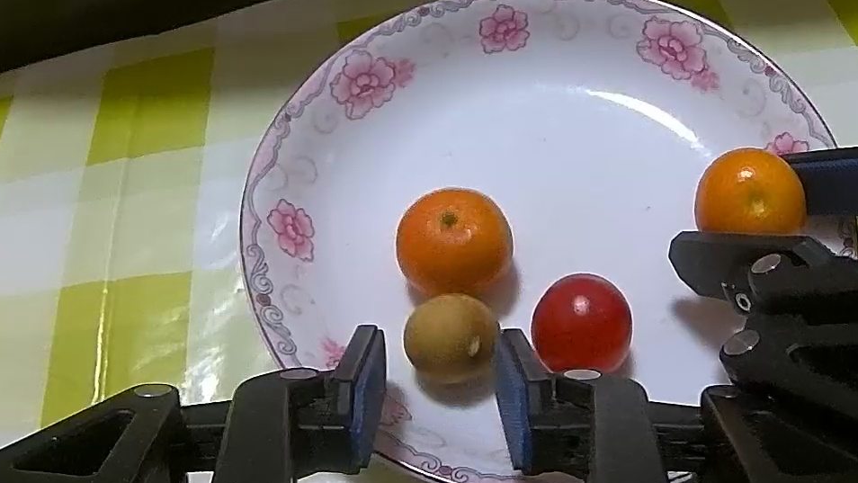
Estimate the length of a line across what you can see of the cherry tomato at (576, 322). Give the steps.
Real span ≈ 2.6 cm
Opposite edges: (531, 322), (631, 322)
Span in the image = 631 − 531 = 100 px
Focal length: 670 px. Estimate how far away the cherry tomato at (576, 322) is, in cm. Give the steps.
Distance = focal length × real span ÷ span in the image = 670 × 2.6 ÷ 100 = 17.4 cm
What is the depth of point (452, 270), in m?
0.181
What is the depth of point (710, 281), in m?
0.159
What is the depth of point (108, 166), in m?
0.246
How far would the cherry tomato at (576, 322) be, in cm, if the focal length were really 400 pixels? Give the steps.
Distance = focal length × real span ÷ span in the image = 400 × 2.6 ÷ 100 = 10.4 cm
